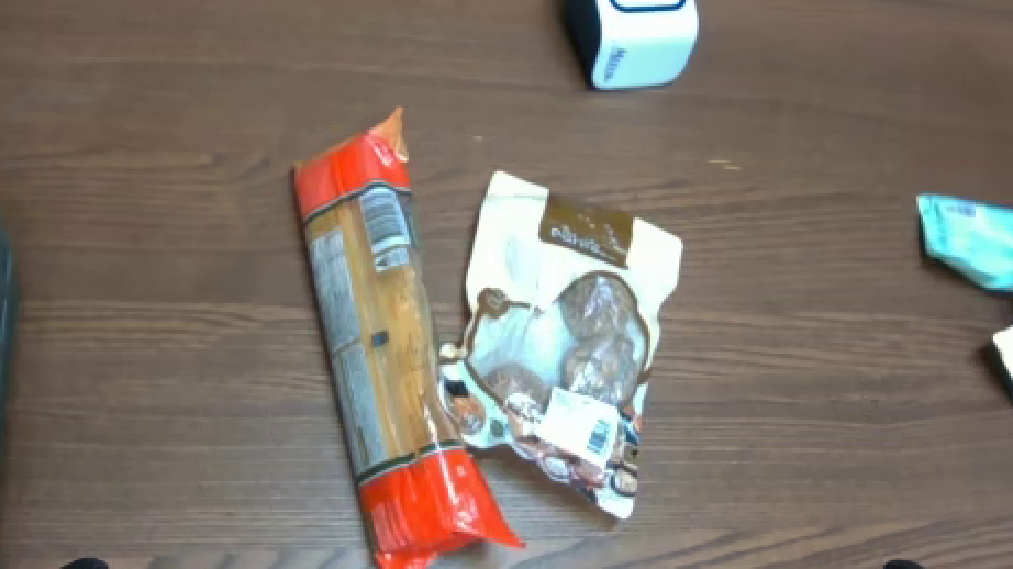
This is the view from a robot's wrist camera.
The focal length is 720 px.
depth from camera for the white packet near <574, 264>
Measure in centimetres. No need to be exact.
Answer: The camera is 50 cm from the white packet near <574, 264>.
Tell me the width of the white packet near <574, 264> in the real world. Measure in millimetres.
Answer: Something like 127 mm.
